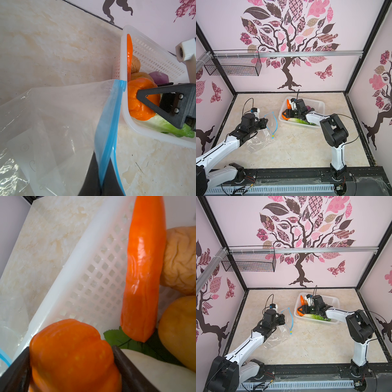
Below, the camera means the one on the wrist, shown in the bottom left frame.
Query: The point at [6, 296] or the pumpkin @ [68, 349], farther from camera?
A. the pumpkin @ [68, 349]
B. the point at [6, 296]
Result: B
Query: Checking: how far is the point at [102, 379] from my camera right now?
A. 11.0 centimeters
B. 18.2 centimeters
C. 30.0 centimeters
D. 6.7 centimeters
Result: D
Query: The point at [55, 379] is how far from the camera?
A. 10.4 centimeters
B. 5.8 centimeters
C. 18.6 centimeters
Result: B
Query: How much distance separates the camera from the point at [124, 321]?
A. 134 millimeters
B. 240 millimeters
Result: A
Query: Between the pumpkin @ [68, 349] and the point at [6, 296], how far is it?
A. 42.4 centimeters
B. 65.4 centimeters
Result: A
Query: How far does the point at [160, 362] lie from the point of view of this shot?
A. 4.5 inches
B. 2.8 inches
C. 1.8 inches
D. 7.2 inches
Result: A
